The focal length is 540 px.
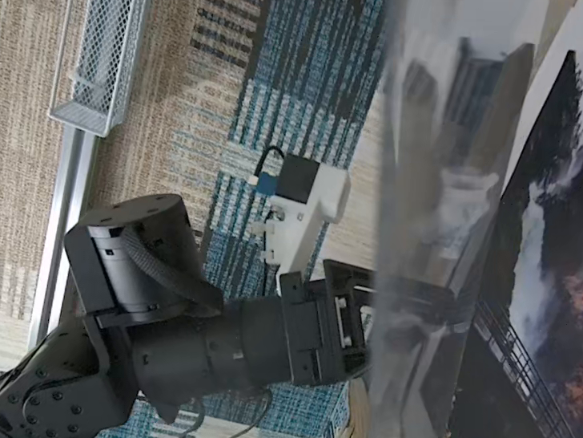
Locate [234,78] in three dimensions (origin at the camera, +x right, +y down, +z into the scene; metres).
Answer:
(-0.057, -0.140, 0.646)

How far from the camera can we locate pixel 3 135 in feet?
2.152

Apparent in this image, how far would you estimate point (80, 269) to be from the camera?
1.116 feet

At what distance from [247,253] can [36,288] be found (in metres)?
0.254

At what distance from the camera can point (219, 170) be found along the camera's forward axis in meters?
0.673

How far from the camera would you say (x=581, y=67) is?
0.390 metres

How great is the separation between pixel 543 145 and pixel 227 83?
1.192 ft

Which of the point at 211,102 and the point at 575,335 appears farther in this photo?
the point at 211,102

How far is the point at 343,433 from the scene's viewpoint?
57.6 cm

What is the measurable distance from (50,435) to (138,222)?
0.146 meters

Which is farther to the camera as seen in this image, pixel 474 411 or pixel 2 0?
pixel 2 0

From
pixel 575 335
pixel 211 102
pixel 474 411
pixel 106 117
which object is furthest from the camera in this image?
pixel 211 102

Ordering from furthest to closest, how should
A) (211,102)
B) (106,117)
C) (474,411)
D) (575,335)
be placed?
(211,102) > (106,117) > (474,411) > (575,335)

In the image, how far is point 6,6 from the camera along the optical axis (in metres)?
0.623

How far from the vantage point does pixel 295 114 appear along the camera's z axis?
655mm

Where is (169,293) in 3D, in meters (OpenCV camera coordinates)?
(-0.071, 0.044, 0.336)

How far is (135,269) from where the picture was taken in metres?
0.330

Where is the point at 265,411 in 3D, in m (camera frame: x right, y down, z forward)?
(-0.035, 0.257, 0.752)

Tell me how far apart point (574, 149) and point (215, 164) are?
0.417m

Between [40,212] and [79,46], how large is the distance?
187 mm

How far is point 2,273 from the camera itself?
0.696 metres

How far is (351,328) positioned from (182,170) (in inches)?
16.31

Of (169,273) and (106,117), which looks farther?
(106,117)
